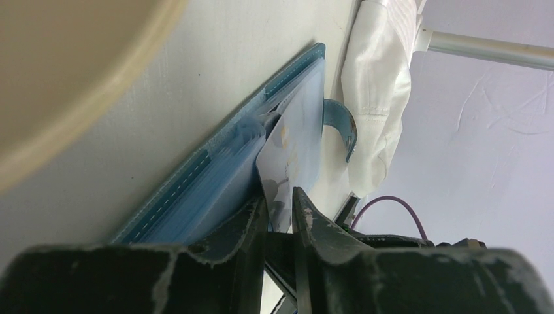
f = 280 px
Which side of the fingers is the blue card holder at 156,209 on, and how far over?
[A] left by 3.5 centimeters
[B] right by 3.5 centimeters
A
